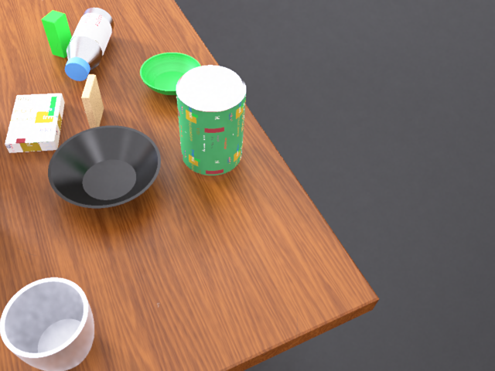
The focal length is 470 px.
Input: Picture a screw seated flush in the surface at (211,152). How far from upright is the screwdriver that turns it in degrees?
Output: 90°
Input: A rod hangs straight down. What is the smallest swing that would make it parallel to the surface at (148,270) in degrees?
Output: 90°
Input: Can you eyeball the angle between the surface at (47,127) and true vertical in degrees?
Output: 90°
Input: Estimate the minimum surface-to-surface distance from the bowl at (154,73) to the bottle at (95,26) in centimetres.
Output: 6 centimetres
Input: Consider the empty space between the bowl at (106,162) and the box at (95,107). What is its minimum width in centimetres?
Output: 3 centimetres
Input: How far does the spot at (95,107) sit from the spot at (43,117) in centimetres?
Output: 7 centimetres
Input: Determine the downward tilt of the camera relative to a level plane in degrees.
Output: 51°
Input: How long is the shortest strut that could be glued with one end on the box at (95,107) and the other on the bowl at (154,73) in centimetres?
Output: 6 centimetres
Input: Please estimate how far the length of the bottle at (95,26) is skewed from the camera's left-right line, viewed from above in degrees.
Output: 87°
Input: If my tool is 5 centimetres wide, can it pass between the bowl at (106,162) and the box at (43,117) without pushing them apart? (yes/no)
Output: No
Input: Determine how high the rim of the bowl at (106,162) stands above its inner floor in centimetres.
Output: 3 centimetres
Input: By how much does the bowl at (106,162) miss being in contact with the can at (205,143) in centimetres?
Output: 3 centimetres
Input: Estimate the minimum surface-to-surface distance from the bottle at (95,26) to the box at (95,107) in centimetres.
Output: 5 centimetres
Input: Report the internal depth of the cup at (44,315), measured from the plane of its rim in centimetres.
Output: 6 centimetres
